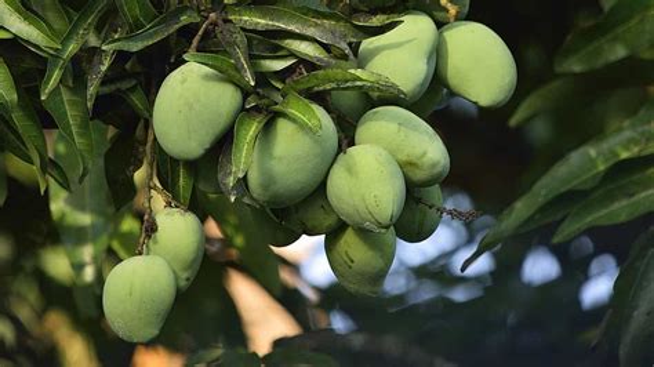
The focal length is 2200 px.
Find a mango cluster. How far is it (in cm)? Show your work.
Location: (316, 163)
Edges: (106, 279), (512, 58)
Apparent size = √((512 - 106)² + (279 - 58)²) = 462 px
Actual size ≈ 41.2 cm
Depth = focal length × actual size / apparent size = 2200 × 41.2 / 462 = 196.2 cm
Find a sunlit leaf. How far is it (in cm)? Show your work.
Location: (155, 31)
Edges: (102, 48), (196, 11)
Apparent size = √((196 - 102)² + (48 - 11)²) = 101 px
Actual size ≈ 9.0 cm
Depth = focal length × actual size / apparent size = 2200 × 9.0 / 101 = 196.0 cm
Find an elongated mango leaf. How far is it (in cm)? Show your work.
Location: (83, 210)
Edges: (83, 291), (91, 123)
Apparent size = √((91 - 83)² + (291 - 123)²) = 168 px
Actual size ≈ 19.6 cm
Depth = focal length × actual size / apparent size = 2200 × 19.6 / 168 = 256.7 cm
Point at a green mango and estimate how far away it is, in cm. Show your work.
Location: (290, 160)
Edges: (257, 199), (329, 115)
Apparent size = √((329 - 257)² + (199 - 115)²) = 111 px
Actual size ≈ 9.6 cm
Depth = focal length × actual size / apparent size = 2200 × 9.6 / 111 = 190.3 cm
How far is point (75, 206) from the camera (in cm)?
256.4
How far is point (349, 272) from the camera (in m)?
2.022
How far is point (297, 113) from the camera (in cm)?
189.5
